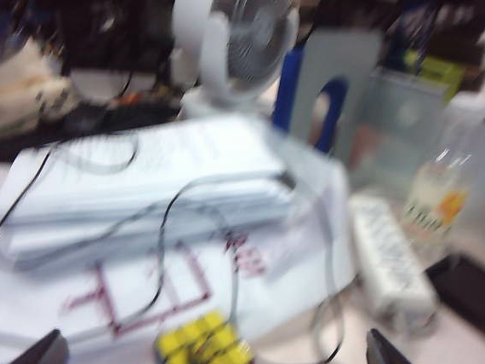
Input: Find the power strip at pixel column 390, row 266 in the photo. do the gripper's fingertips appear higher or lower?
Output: In the photo, the gripper's fingertips appear lower than the power strip at pixel column 390, row 266.
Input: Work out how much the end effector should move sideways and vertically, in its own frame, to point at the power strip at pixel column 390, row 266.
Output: It's 155 mm right and 215 mm down.
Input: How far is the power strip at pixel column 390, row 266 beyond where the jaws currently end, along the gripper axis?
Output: 253 mm from the fingertips.
